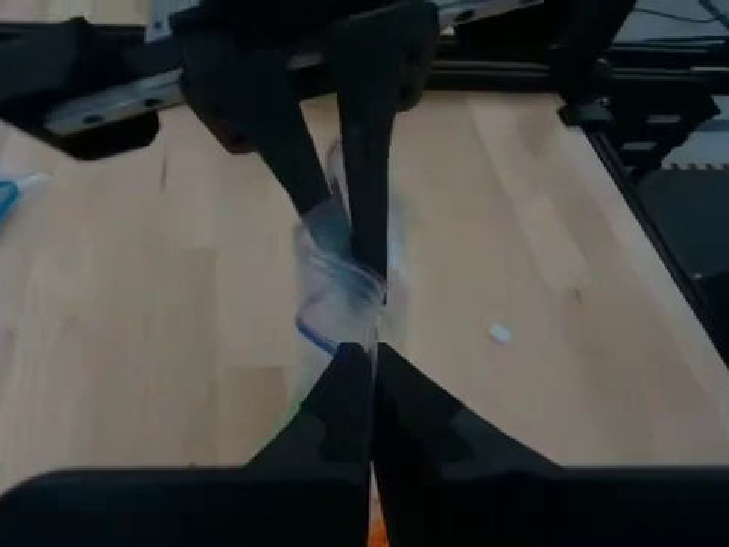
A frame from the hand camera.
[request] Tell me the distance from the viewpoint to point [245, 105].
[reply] 13.6 cm.
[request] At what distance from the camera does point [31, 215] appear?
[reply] 35.6 cm.
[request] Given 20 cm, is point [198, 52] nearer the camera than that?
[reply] Yep.
